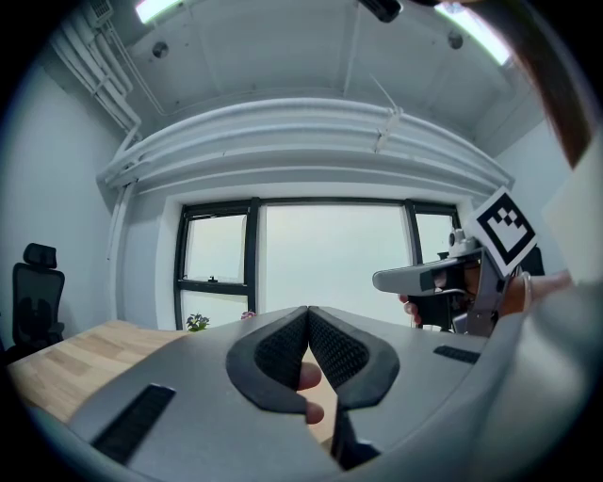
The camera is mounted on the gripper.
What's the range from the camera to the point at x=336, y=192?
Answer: roughly 132.2 cm
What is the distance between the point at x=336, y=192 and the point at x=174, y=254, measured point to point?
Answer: roughly 185.4 cm
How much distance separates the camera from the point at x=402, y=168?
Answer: roughly 117.3 cm
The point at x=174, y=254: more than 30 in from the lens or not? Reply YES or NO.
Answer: YES
